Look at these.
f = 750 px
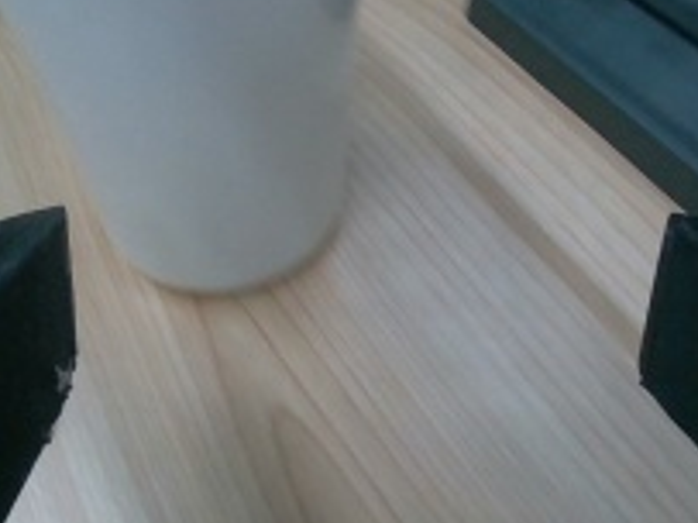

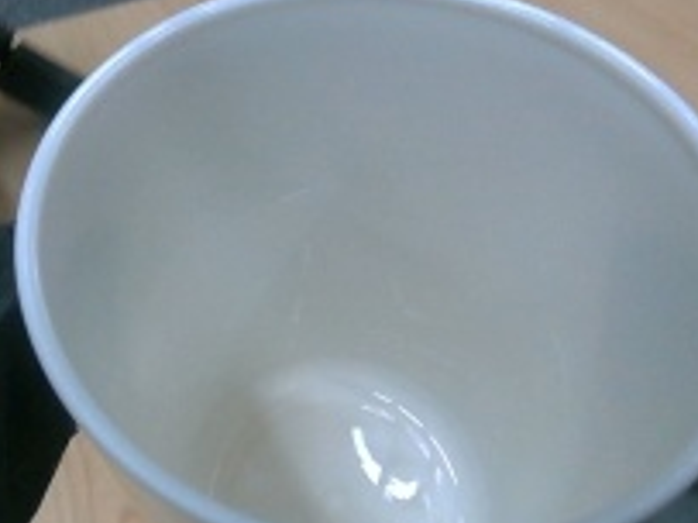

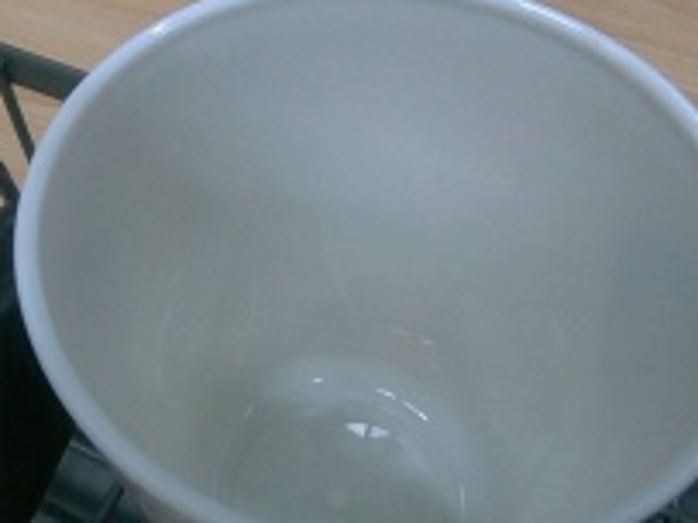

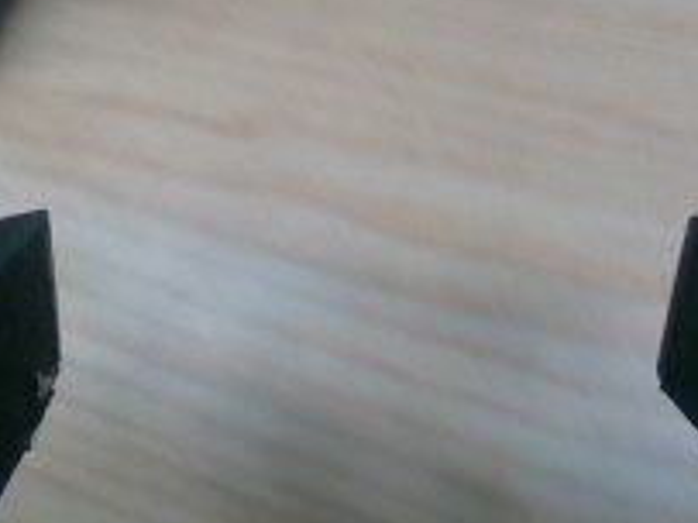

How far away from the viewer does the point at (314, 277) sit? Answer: 5.8 inches
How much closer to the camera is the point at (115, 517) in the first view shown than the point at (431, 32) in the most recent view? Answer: 1.0 inches
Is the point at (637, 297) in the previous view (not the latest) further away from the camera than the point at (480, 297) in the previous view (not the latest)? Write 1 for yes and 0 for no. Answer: 0
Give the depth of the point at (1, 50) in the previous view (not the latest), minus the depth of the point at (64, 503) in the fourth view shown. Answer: 1.0 inches
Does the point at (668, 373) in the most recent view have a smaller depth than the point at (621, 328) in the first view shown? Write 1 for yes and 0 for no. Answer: 1
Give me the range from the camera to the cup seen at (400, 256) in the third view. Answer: 4.6 inches
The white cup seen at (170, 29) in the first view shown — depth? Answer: 4.4 inches
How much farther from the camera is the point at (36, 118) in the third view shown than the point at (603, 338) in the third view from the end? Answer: 7.3 inches
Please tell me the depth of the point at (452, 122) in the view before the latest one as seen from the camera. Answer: 3.7 inches
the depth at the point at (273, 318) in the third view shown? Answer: 4.9 inches
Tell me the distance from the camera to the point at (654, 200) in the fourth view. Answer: 6.3 inches
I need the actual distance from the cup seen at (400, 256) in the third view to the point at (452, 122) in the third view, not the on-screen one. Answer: 1.1 inches
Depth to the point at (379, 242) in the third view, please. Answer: 4.5 inches
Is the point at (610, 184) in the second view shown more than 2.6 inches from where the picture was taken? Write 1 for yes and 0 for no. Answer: 1
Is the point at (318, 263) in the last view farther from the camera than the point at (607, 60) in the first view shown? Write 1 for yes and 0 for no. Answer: 0
